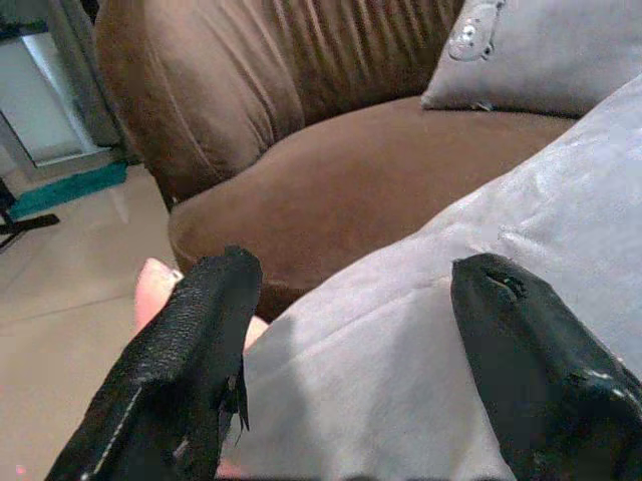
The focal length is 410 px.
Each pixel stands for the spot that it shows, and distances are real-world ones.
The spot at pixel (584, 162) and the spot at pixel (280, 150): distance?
~55.9 centimeters
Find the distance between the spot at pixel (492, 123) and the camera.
~52.4 centimeters
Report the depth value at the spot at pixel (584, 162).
~13.8 centimeters
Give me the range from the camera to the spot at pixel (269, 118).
~71.9 centimeters
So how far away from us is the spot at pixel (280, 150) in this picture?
~66.0 centimeters
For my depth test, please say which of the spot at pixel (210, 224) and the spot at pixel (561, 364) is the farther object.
the spot at pixel (210, 224)
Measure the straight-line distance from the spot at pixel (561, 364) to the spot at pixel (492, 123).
~52.2 centimeters
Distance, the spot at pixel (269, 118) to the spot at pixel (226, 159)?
~15.3 centimeters
